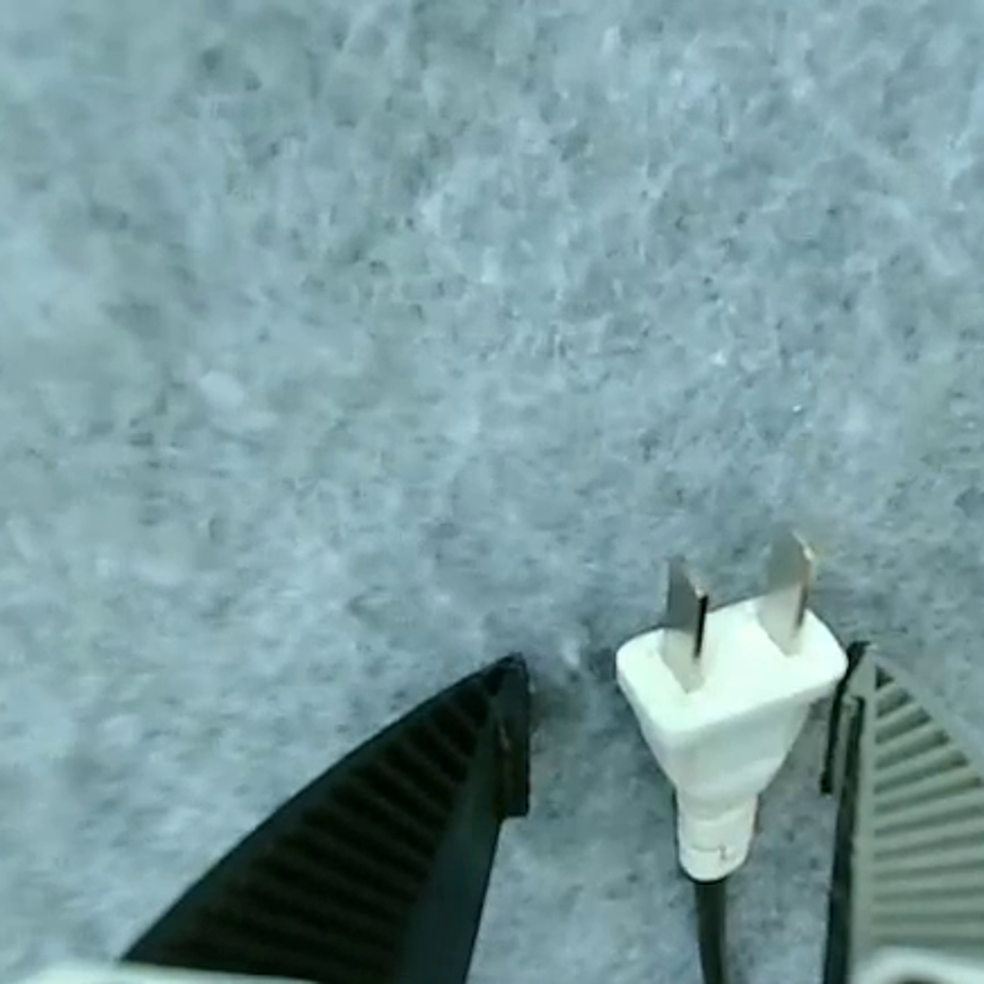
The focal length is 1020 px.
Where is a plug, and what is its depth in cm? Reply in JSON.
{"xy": [727, 689], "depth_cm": 11.2}
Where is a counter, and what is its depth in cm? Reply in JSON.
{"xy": [310, 339], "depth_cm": 9.1}
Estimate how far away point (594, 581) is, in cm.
11.2
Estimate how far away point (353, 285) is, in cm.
8.9
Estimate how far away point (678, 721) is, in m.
0.11
